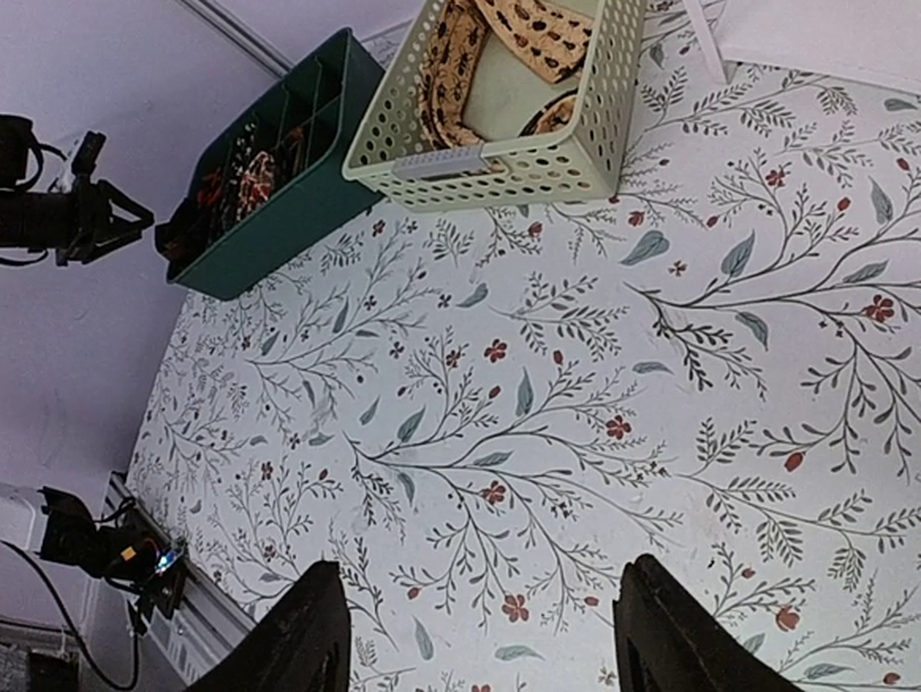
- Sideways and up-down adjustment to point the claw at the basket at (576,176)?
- Right: 2.6 inches / up: 0.8 inches
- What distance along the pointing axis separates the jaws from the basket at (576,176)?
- 11.0 inches
